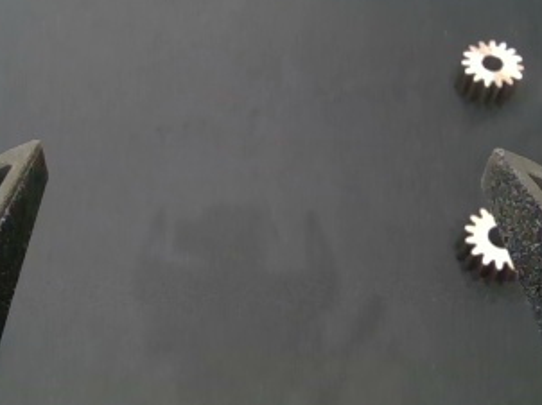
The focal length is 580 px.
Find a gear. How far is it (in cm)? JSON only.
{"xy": [481, 251], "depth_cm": 35.2}
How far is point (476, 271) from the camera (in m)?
0.368
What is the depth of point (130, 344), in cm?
37.2
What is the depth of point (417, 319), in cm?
36.2
